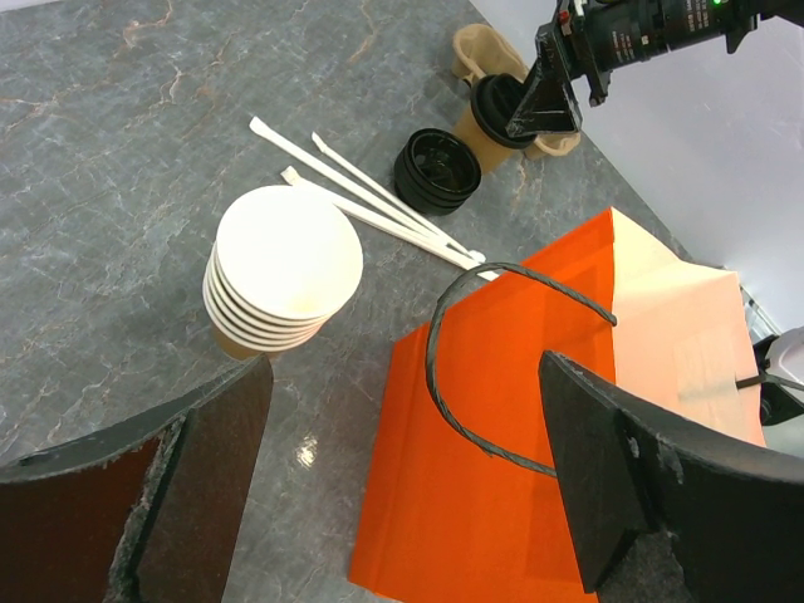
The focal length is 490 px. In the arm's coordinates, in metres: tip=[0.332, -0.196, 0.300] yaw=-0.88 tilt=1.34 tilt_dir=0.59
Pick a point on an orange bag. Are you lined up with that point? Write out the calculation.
Orange bag: pixel (465, 526)
Going straight down, the gripper lands at: (262, 470)
Gap right in the picture ≈ 0.093 m
Gap up in the picture ≈ -0.043 m
Picture right, in the arm's axes = (cos(yaw), sin(yaw)) = (cos(-0.88), sin(-0.88)) = (0.637, -0.771)
Picture up, in the arm's axes = (-sin(yaw), cos(yaw)) = (0.771, 0.637)
Move = gap right × picture right + gap up × picture up = 0.093 × (0.637, -0.771) + (-0.043) × (0.771, 0.637) = (0.026, -0.099) m
Target = tip + move = (0.332, -0.196) + (0.026, -0.099) = (0.358, -0.295) m
Distance to move = √(0.026² + (-0.099)²) = 0.102 m
Lined up (within 0.02 m)? 0.102 ≥ 0.02, so no
